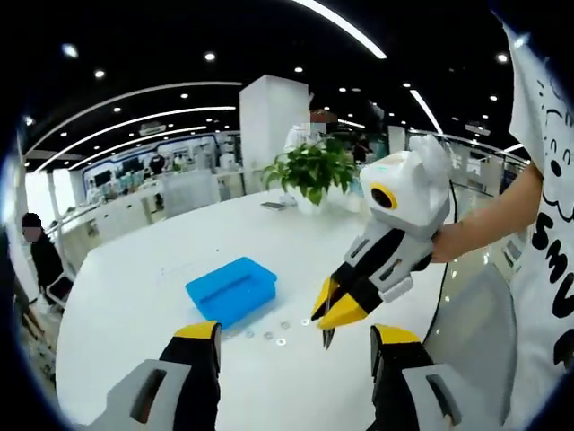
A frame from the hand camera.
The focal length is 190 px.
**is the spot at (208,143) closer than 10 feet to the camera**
no

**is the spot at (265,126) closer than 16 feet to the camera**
yes

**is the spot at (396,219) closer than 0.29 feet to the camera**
no

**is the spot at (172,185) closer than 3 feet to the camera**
no

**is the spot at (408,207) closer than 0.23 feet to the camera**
no

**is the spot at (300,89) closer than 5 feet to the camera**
no

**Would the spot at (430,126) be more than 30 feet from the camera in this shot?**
no

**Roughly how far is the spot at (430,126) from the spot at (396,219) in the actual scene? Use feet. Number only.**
20.7

